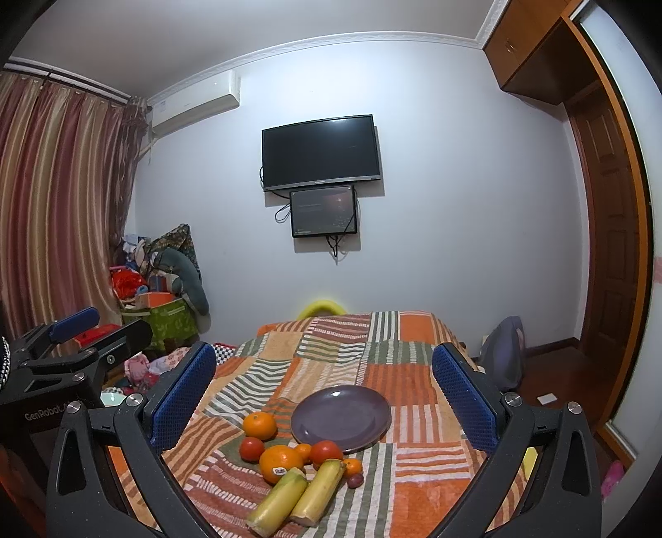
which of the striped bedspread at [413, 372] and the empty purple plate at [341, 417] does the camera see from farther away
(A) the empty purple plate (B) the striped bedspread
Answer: (B)
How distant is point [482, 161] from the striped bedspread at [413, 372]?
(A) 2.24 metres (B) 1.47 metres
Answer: (B)
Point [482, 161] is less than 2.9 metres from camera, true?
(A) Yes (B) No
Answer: (A)
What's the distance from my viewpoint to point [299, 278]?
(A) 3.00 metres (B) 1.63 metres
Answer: (B)
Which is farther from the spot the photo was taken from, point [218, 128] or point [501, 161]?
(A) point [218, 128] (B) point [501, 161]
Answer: (A)
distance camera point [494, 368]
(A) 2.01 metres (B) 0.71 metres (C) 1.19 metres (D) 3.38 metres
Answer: (C)
